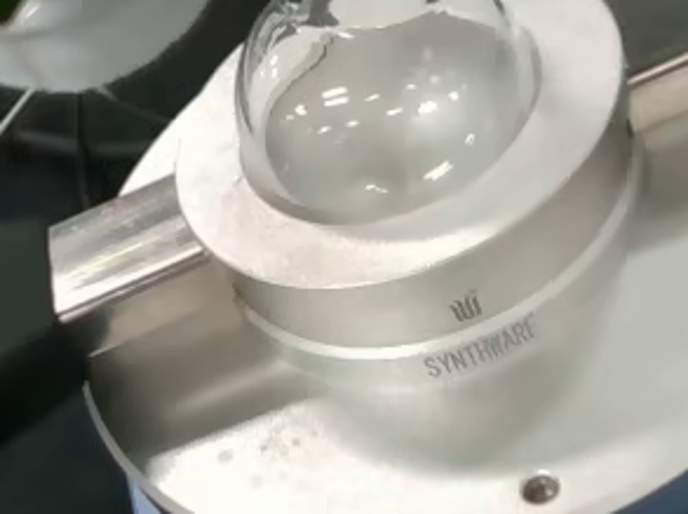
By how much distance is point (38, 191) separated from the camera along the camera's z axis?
450 mm

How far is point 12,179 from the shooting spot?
458 mm

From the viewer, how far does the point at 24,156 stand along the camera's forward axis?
1.520 ft

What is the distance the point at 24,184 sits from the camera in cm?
45.5
